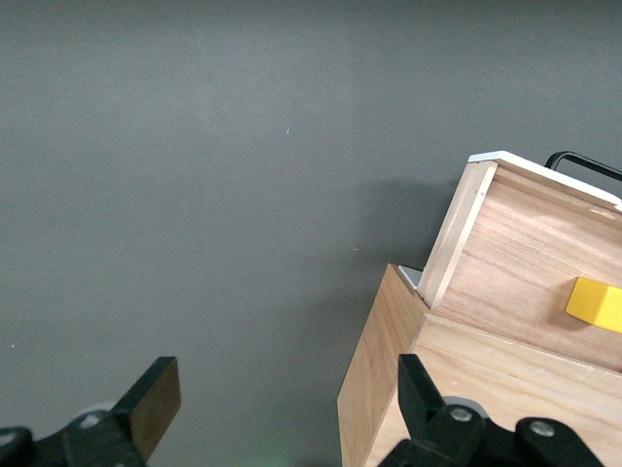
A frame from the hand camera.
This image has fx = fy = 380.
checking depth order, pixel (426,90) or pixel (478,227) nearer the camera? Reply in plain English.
Pretty sure it's pixel (478,227).
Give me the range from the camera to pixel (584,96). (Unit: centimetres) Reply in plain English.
I'd estimate 54.1 centimeters.
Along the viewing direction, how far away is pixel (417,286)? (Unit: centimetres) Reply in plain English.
It's roughly 48.3 centimeters from the lens.
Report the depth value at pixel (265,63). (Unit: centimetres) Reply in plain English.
Pixel (265,63) sits about 53.7 centimeters away.
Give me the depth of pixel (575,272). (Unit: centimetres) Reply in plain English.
Around 46.9 centimeters.
